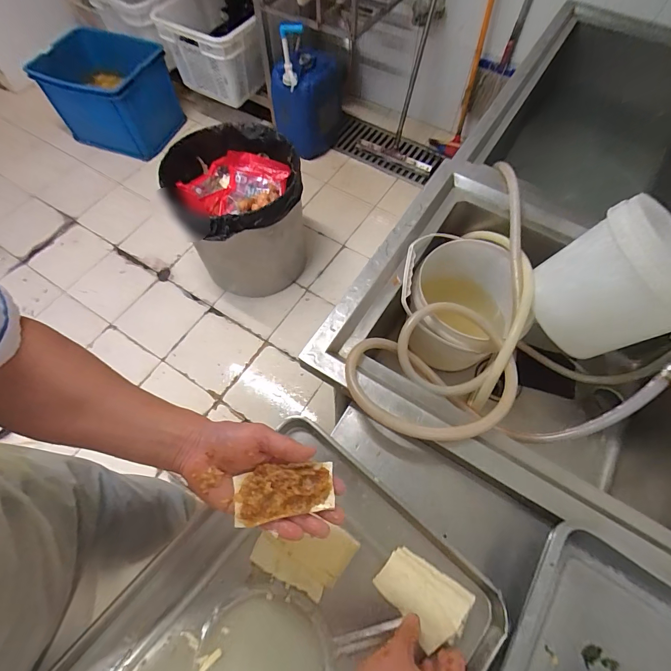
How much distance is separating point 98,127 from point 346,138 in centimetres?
122.3

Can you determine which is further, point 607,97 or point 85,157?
point 85,157

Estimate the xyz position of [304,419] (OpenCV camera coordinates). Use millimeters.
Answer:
(-50, 137, 596)

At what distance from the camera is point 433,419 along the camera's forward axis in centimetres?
58.2

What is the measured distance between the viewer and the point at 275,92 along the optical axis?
167.2cm

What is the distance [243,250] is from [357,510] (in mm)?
1052

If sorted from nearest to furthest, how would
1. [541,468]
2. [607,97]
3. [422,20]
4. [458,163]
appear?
1. [541,468]
2. [458,163]
3. [607,97]
4. [422,20]

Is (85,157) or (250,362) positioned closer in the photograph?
(250,362)

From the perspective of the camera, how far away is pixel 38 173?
6.271 feet

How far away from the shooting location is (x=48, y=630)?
1.623ft

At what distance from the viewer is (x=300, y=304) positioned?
1603 mm

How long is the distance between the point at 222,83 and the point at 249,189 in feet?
2.33

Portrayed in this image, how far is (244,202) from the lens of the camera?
4.484 feet

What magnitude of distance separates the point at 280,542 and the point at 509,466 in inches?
14.10

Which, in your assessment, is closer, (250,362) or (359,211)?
(250,362)

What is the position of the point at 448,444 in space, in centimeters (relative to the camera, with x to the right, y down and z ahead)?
(17.8, 17.3, 57.5)

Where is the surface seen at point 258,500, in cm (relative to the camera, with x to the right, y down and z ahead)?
(-8.4, 18.2, 40.1)

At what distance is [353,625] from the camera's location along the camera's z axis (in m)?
0.51

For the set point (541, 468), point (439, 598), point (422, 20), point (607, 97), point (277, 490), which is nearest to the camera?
point (277, 490)

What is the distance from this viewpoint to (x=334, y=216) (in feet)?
6.17

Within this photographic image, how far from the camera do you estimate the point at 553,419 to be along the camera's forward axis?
0.88m

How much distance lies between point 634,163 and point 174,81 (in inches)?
82.74

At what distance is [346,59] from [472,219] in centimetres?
137.6
